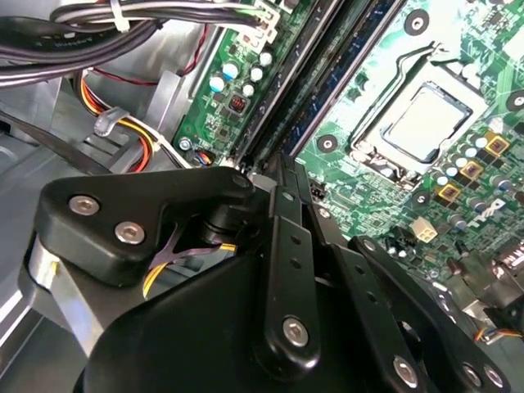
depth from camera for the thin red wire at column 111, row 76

Approx. 0.189 m.

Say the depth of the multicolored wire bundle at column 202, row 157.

Approx. 0.197 m.

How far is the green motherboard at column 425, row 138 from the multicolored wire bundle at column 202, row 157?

Approx. 0.131 m.

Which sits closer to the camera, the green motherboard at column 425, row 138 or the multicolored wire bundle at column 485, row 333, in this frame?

The green motherboard.

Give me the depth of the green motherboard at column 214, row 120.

Approx. 0.190 m.

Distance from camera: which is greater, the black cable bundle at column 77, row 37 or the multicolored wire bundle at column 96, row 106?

The multicolored wire bundle.

